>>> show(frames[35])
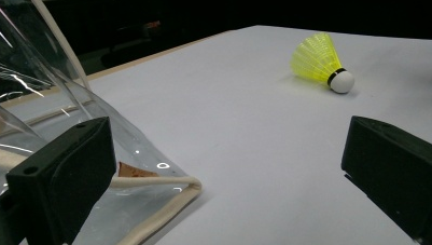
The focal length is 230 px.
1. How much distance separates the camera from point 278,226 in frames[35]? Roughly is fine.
roughly 15 centimetres
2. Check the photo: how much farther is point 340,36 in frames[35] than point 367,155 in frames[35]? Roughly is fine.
roughly 45 centimetres
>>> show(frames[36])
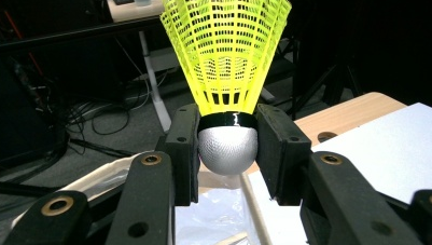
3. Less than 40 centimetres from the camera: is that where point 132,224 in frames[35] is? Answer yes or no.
yes
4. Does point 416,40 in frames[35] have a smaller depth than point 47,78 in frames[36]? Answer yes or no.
yes
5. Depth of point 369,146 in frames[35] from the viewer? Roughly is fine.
roughly 7 centimetres
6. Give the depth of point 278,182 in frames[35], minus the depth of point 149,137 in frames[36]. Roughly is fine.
-127 centimetres
